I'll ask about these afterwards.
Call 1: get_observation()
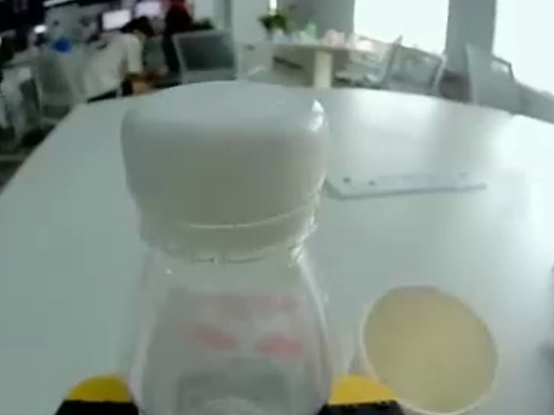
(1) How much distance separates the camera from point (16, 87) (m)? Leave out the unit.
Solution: 2.01
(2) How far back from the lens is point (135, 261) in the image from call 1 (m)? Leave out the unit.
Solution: 0.27
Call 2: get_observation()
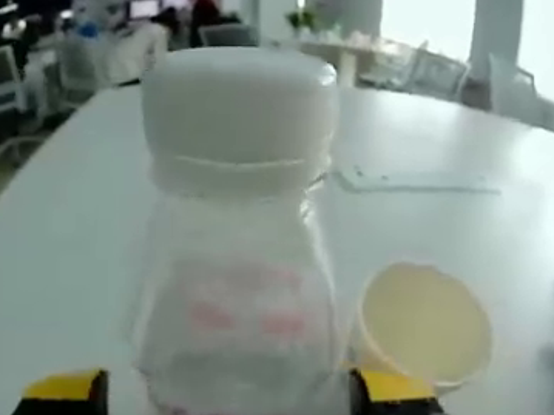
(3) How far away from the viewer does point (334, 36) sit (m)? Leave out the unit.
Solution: 3.09
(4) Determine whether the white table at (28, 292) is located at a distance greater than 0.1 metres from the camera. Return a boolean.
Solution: True
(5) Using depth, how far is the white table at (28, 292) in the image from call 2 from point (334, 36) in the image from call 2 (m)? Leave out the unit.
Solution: 3.55
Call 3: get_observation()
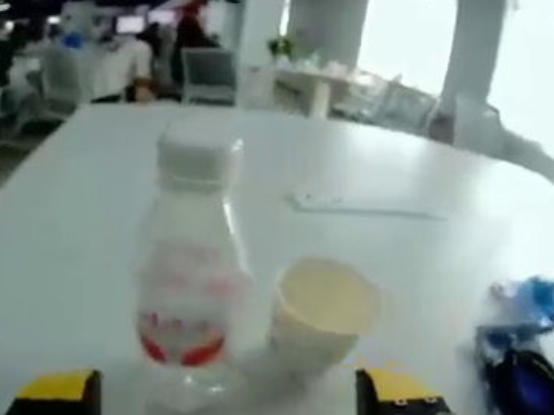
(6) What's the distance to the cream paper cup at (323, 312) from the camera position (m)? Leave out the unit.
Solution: 0.21
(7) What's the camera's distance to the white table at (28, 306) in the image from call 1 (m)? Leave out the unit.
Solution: 0.20
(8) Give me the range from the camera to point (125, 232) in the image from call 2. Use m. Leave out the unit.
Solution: 0.28
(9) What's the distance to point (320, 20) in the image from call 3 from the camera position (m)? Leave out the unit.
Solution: 4.87
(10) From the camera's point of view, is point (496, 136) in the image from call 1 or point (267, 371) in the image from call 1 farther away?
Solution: point (496, 136) in the image from call 1
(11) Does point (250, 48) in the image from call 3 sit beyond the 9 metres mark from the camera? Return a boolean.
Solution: False
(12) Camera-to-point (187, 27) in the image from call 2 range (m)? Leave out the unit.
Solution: 2.14
